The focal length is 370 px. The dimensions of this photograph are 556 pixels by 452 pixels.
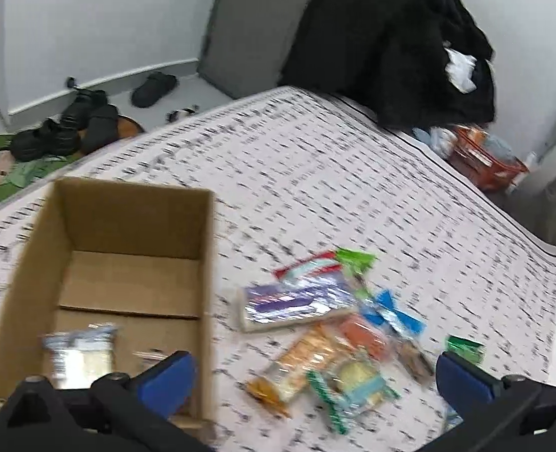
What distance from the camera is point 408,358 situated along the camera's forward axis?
338 mm

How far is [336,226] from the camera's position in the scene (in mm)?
478

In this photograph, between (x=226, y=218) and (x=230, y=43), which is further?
(x=230, y=43)

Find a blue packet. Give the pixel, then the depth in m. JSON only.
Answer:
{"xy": [390, 314], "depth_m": 0.369}

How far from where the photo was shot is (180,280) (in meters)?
0.36

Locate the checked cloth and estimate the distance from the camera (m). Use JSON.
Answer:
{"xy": [320, 172], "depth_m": 0.543}

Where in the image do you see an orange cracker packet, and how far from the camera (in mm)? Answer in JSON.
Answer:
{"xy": [305, 362], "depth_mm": 306}

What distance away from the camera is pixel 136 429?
0.07 m

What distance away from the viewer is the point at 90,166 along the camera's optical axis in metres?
0.44

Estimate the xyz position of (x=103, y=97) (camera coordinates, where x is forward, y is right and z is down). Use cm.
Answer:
(126.9, -67.7, -50.2)

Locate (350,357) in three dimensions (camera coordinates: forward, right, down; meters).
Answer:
(0.321, 0.065, 0.120)

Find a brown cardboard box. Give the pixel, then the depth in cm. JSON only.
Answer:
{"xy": [135, 217], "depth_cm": 33.1}

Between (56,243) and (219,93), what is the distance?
4.729 ft

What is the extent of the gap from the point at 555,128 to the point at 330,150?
747 millimetres

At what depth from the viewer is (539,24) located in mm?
734

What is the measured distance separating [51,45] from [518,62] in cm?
149.5

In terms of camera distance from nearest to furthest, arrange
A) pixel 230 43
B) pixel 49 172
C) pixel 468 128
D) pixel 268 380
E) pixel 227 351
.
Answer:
pixel 268 380
pixel 227 351
pixel 468 128
pixel 49 172
pixel 230 43

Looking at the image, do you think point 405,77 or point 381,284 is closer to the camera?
point 381,284

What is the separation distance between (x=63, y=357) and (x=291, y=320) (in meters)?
0.21

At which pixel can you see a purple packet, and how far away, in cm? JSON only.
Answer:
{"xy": [290, 305], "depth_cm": 34.6}

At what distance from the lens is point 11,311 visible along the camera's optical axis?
21.3 cm

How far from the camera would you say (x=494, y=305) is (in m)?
0.44
